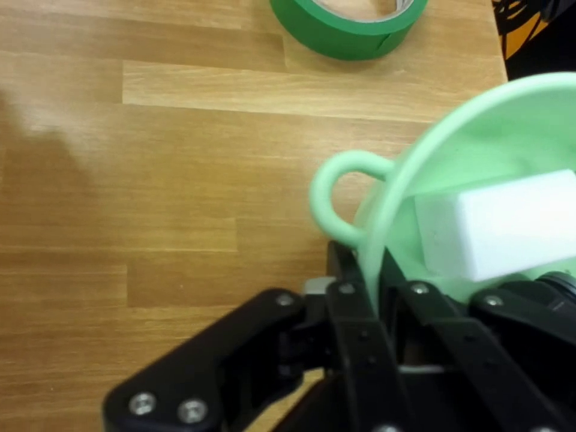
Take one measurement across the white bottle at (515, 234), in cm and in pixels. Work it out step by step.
True size ≈ 3.5 cm
Edge pixels: (506, 181), (522, 270)
Apparent size = √((522 − 506)² + (270 − 181)²) = 90 px
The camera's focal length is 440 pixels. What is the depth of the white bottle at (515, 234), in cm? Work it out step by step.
Distance = focal length × true size ÷ apparent size = 440 × 3.5 ÷ 90 = 17.1 cm
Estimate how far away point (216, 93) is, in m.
0.25
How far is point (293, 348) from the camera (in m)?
0.12
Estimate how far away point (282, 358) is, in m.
0.12
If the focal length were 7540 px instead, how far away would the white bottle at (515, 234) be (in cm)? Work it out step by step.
Distance = focal length × true size ÷ apparent size = 7540 × 3.5 ÷ 90 = 293.2 cm
